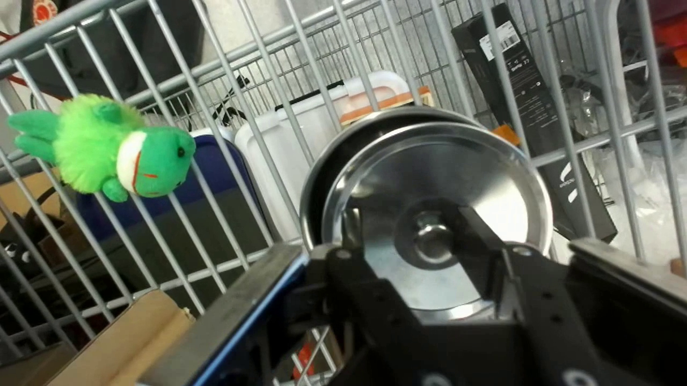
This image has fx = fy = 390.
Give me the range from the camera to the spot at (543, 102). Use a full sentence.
Seen from the camera, the spot at (543, 102) lies at a depth of 63.3cm.

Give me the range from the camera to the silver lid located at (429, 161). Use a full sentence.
Seen from the camera, the silver lid located at (429, 161) lies at a depth of 17.2cm.

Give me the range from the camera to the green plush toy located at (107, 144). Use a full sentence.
Seen from the camera, the green plush toy located at (107, 144) lies at a depth of 18.8cm.

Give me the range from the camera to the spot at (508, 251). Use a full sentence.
Seen from the camera, the spot at (508, 251) lies at a depth of 13.1cm.

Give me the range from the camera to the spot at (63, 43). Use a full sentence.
Seen from the camera, the spot at (63, 43) lies at a depth of 21.6cm.

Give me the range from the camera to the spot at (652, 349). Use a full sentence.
Seen from the camera, the spot at (652, 349) lies at a depth of 10.1cm.

